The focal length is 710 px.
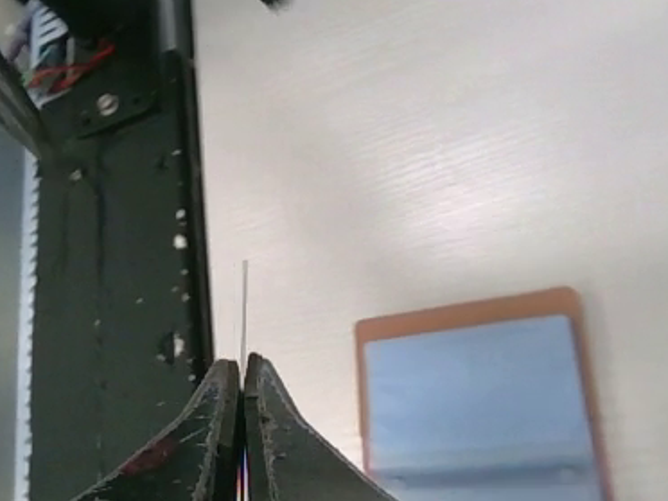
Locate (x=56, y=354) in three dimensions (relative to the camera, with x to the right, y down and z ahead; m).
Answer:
(-0.172, 0.064, 0.419)

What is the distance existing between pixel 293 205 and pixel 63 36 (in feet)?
0.81

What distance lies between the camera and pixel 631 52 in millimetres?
358

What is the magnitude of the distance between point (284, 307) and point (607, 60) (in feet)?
0.67

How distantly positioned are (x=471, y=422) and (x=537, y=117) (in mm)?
155

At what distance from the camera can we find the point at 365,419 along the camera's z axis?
0.34m

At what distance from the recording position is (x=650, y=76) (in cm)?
35.1

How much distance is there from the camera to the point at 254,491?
0.08 meters

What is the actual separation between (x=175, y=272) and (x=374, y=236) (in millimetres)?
122

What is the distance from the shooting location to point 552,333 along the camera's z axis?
319mm

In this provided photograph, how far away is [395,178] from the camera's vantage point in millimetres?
381

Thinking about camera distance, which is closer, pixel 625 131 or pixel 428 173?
pixel 625 131

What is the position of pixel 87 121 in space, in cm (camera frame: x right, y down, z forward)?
(-16.9, -8.9, 47.1)

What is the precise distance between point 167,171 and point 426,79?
16.7cm

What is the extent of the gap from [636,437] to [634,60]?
179mm

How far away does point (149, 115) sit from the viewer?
457 millimetres

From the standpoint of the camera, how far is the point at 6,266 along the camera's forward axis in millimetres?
462

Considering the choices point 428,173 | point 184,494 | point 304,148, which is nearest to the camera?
point 184,494

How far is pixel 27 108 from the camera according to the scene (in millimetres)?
164

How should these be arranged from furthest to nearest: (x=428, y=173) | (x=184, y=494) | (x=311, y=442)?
1. (x=428, y=173)
2. (x=311, y=442)
3. (x=184, y=494)

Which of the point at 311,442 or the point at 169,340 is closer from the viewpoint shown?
the point at 311,442

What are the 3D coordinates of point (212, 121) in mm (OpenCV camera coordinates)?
(-77, -81, 442)

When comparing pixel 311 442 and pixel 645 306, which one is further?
pixel 645 306
